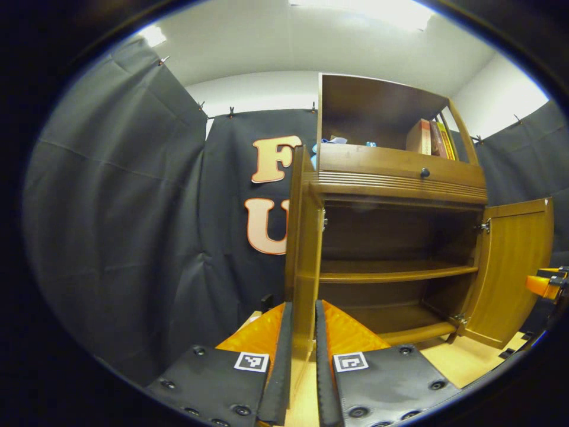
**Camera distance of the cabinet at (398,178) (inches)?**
Seen from the camera, the cabinet at (398,178) lies at a depth of 5.3 in.

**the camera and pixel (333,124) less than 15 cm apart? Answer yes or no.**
no

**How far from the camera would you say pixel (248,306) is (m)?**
In camera coordinates, pixel (248,306) has a depth of 0.338 m.

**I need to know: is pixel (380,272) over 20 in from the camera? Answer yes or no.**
no

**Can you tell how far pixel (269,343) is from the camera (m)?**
The distance between the lens and pixel (269,343) is 0.077 m.

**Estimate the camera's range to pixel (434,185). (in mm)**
Pixel (434,185) lies at roughly 126 mm from the camera.

